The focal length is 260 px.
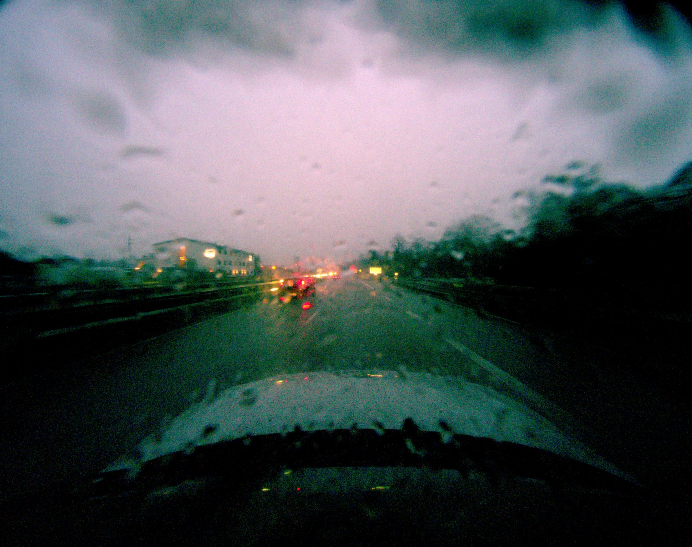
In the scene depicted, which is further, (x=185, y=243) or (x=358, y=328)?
(x=185, y=243)

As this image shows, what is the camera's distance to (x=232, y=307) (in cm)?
1240

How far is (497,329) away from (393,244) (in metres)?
59.8

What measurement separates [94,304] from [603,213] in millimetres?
26859

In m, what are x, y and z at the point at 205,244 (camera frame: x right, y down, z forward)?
(-38.15, -7.13, 67.98)

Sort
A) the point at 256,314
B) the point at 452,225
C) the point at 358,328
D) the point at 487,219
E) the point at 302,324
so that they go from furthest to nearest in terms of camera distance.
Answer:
1. the point at 487,219
2. the point at 452,225
3. the point at 256,314
4. the point at 302,324
5. the point at 358,328

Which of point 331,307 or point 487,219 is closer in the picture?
point 331,307

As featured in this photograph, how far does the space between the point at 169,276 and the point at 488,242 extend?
51.4m

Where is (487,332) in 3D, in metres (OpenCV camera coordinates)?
(3.68, 1.60, 6.97)

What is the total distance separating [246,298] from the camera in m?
15.9

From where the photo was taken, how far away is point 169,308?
861 cm

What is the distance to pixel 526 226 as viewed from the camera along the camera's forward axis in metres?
25.4

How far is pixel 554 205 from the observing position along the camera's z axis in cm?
2328

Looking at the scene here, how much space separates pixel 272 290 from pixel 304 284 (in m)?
1.55

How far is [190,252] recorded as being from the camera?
6774 cm

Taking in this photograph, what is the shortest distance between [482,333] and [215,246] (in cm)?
7362

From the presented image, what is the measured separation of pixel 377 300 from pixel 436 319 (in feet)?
192

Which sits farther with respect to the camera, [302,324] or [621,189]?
[621,189]

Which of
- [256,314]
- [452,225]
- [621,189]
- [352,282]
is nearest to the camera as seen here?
[256,314]

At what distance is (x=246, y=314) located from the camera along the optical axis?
33.2 feet

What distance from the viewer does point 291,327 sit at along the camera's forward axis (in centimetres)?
742

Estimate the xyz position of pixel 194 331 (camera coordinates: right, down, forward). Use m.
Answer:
(-4.26, 1.60, 7.03)

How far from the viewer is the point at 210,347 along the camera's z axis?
563 centimetres
